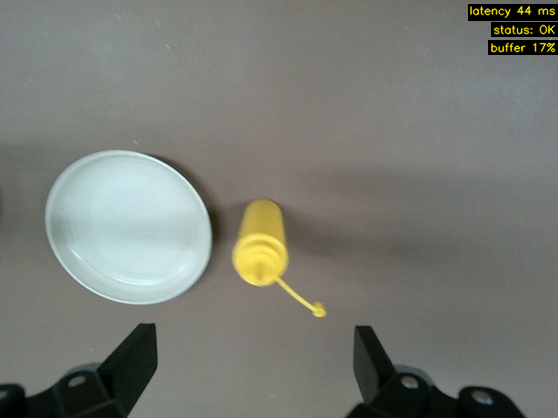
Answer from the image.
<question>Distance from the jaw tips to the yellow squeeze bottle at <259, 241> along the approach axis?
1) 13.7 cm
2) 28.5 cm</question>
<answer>1</answer>
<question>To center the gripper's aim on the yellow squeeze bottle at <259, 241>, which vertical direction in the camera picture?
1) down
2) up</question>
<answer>2</answer>
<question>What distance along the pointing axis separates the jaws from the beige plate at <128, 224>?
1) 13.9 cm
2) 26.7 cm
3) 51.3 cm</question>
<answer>2</answer>
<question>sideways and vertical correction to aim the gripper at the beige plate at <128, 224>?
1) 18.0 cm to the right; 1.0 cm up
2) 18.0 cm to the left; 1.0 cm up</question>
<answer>2</answer>
